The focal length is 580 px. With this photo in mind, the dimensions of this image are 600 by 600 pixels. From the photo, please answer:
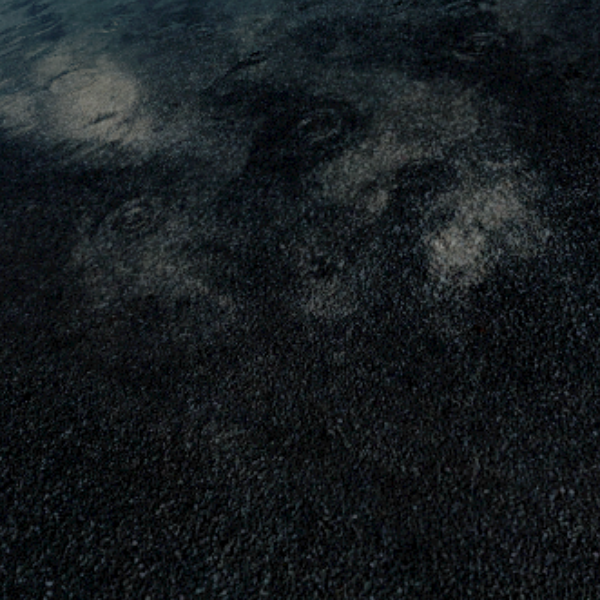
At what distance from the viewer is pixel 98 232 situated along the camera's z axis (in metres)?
2.37

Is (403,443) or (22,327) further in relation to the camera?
(22,327)

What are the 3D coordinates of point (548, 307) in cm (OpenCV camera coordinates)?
(70, 2, 156)

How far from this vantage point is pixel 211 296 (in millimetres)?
1968

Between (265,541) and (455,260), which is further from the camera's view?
(455,260)

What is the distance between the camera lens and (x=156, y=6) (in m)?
3.94

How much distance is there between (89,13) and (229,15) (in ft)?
4.10

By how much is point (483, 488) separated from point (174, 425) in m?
0.83

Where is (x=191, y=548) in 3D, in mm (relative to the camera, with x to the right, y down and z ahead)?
(-231, 550, 1466)

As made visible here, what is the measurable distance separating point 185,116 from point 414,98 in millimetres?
1115

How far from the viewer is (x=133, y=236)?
229 centimetres

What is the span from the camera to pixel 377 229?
76.6 inches

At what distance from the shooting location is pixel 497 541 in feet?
4.12

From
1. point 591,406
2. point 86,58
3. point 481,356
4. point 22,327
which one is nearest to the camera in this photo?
point 591,406

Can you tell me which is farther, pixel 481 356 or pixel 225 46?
pixel 225 46

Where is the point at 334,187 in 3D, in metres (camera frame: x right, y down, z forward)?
(0.14, -0.43, 2.15)

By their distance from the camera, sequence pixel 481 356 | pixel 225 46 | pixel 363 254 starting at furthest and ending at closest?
pixel 225 46
pixel 363 254
pixel 481 356

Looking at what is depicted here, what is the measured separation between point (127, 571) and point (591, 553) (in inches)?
39.9

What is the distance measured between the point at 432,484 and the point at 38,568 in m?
0.94

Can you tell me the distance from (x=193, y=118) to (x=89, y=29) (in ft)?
5.74

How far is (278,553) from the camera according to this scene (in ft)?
4.57

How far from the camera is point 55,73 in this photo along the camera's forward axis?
3554 mm

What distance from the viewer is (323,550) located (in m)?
1.36
